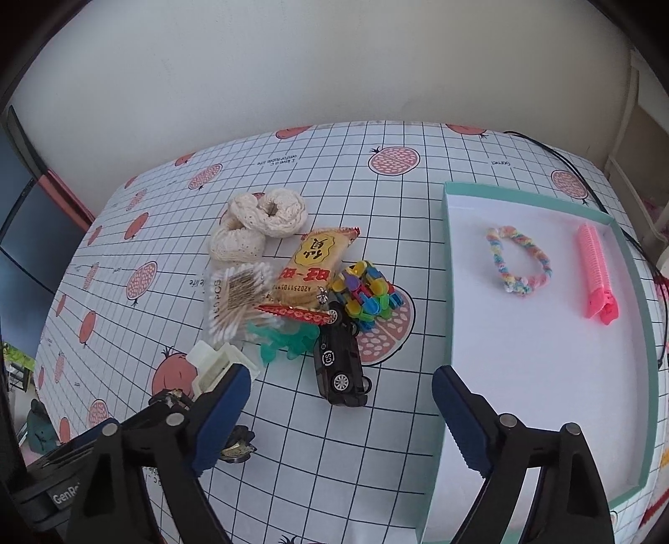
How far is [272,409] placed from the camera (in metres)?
0.180

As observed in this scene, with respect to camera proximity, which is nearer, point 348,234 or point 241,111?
point 348,234

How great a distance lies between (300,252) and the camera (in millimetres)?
199

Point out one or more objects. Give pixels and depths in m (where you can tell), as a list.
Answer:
- toy car (341, 368): 0.155 m
- black cable (556, 153)
- pink clip (596, 272)
- teal-rimmed white tray (448, 272)
- pastel bracelet (519, 262)

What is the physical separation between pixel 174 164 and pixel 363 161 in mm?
477

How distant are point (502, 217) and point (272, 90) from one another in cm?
47.3

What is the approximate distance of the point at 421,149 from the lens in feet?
0.957

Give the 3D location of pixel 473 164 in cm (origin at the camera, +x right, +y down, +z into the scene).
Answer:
(17.0, -16.6, 26.4)

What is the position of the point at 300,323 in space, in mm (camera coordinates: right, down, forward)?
(-29, 20, 183)

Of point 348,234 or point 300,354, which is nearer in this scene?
point 300,354

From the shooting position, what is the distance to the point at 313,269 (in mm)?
181

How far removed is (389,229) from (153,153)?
78.3 cm

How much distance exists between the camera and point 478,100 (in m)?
0.306

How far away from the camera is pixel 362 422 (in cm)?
16.4

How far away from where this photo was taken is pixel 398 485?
13.7 cm

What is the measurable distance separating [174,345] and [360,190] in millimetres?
264

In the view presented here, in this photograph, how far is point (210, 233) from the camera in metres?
0.293

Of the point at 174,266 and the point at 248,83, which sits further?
the point at 248,83
